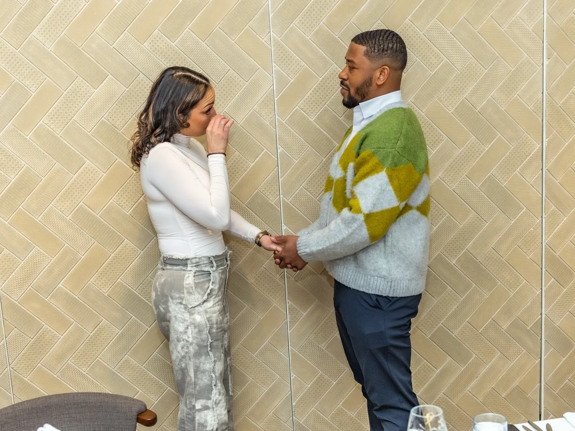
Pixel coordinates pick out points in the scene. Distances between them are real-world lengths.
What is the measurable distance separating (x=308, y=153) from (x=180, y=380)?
3.61ft

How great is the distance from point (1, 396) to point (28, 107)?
1.28m

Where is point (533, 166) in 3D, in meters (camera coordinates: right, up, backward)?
(1.13, 0.23, -2.75)

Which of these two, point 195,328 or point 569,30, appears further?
point 569,30

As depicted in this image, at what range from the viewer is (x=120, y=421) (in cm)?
167

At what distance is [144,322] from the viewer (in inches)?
105

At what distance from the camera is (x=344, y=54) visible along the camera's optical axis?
8.50 feet

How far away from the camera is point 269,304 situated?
2738mm

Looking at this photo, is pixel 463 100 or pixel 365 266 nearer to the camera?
pixel 365 266

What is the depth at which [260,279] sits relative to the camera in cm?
271

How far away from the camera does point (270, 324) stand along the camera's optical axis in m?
2.75

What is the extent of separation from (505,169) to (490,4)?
2.40 ft

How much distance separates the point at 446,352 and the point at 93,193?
1783 millimetres

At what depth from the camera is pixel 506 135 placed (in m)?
2.71

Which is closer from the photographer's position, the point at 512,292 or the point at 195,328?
the point at 195,328

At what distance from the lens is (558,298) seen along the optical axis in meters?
2.86

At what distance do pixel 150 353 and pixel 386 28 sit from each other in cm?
178

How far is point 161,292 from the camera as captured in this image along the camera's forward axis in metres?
2.29

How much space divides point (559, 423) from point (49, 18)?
91.3 inches

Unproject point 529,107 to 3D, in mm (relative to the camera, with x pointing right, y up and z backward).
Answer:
(1095, 489, -2702)

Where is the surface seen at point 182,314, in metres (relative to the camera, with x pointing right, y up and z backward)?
(-0.40, -0.37, -2.25)
